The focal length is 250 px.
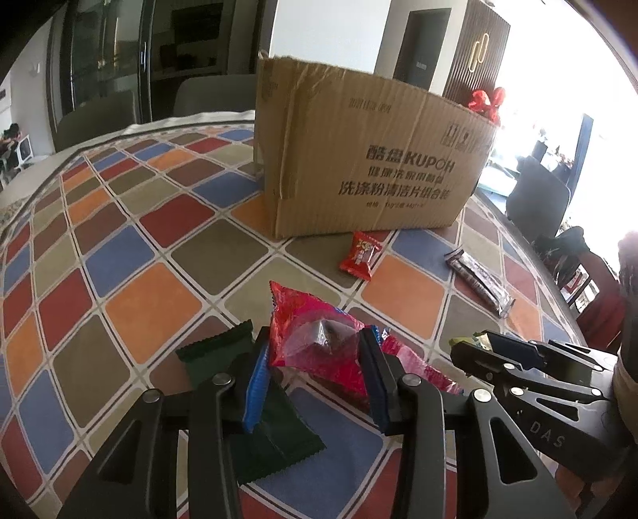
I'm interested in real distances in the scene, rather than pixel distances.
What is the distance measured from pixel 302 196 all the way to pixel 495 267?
0.26m

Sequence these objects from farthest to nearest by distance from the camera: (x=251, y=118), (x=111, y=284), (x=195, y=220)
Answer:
(x=251, y=118) > (x=195, y=220) > (x=111, y=284)

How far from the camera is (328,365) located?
11.0 cm

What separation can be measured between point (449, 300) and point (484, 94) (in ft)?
9.11

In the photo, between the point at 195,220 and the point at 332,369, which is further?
the point at 195,220

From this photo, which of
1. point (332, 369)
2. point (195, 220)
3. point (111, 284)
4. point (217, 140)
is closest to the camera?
point (332, 369)

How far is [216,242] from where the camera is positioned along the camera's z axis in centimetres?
20.5

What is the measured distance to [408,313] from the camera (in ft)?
0.61

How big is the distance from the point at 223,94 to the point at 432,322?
2.329 ft

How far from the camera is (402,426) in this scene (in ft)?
0.20

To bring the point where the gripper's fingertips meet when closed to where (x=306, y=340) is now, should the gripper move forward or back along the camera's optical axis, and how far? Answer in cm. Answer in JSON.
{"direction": "back", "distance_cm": 2.3}

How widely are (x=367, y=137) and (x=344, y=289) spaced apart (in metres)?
0.12

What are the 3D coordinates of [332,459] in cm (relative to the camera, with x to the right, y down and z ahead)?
(0.9, 10.7, 11.0)

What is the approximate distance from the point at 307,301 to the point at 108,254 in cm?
20.7

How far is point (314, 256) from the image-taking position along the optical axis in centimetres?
21.2

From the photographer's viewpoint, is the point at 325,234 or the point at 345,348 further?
the point at 325,234

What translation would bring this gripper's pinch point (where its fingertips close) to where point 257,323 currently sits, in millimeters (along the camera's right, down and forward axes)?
(-39, 1, 32)

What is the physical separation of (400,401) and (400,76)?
378.8cm

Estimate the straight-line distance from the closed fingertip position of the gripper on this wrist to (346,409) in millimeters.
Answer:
53

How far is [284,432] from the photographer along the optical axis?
112 millimetres

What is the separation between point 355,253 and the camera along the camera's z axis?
0.669 feet

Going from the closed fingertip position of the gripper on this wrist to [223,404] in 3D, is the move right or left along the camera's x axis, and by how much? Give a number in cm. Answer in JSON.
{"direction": "left", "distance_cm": 2.9}

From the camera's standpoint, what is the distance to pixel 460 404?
0.06 metres

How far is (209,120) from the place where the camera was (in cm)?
46.7

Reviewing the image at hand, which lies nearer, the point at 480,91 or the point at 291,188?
the point at 291,188

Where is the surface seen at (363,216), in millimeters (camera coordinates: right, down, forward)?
(44, -51, 222)

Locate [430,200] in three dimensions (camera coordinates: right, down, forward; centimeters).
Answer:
(12.0, -7.4, 22.9)
